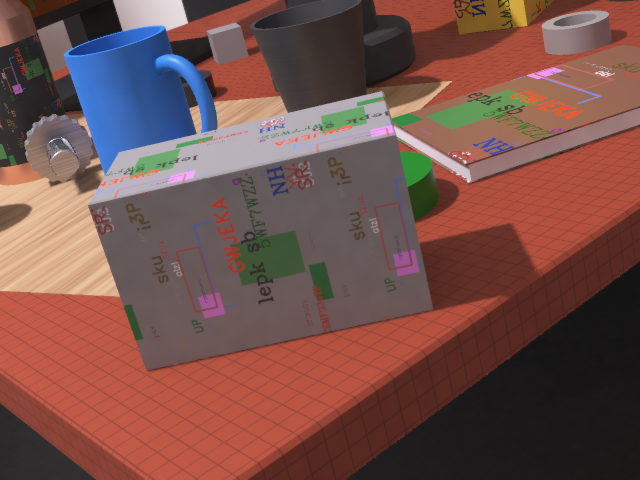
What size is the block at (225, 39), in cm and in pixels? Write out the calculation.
Actual size ≈ 3.6 cm
Opposite edges: (222, 26), (232, 60)
Size in the image = sqrt((232 - 222)^2 + (60 - 26)^2) = 35 px
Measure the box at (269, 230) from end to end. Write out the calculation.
Actual size ≈ 12.5 cm
Opposite edges: (109, 266), (409, 200)
Size in the image = sqrt((409 - 109)^2 + (266 - 200)^2) = 307 px
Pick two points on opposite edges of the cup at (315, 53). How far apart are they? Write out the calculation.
Actual size ≈ 7.0 cm
Opposite edges: (267, 65), (363, 42)
Size in the image = sqrt((363 - 267)^2 + (65 - 42)^2) = 99 px
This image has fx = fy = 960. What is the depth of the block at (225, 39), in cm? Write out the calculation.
Distance = focal length * actual size / size in the image = 960 * 3.6 / 35 = 98.7 cm
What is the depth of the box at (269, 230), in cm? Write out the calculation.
Distance = focal length * actual size / size in the image = 960 * 12.5 / 307 = 39.1 cm
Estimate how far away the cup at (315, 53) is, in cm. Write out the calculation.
Distance = focal length * actual size / size in the image = 960 * 7.0 / 99 = 67.9 cm
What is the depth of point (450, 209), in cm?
49.4
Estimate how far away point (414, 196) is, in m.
0.488
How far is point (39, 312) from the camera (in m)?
0.497
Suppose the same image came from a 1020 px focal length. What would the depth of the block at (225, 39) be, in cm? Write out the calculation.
Distance = focal length * actual size / size in the image = 1020 * 3.6 / 35 = 104.9 cm
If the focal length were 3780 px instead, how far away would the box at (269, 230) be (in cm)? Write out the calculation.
Distance = focal length * actual size / size in the image = 3780 * 12.5 / 307 = 153.9 cm
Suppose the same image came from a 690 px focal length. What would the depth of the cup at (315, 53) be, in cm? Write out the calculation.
Distance = focal length * actual size / size in the image = 690 * 7.0 / 99 = 48.8 cm
